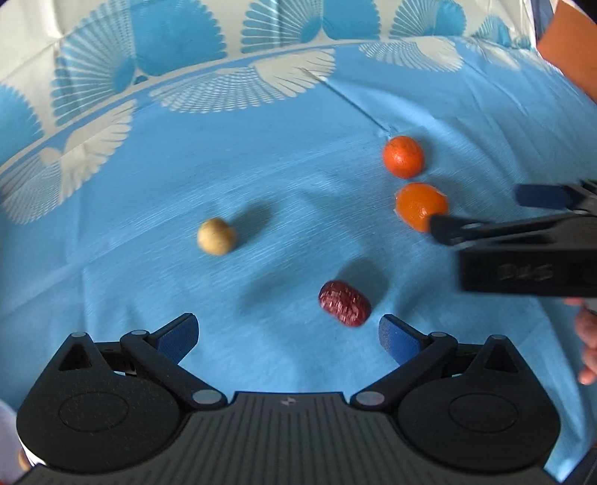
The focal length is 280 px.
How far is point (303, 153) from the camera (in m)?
0.230
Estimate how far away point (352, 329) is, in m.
0.154
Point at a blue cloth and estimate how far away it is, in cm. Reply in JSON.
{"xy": [280, 168], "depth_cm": 22.3}
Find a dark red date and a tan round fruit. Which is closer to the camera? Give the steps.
Dark red date: pixel (344, 303), depth ≈ 15.0 cm
Tan round fruit: pixel (216, 237), depth ≈ 17.4 cm
Comparison: 15.0 < 17.4
Closer: dark red date
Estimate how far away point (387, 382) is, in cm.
6.6
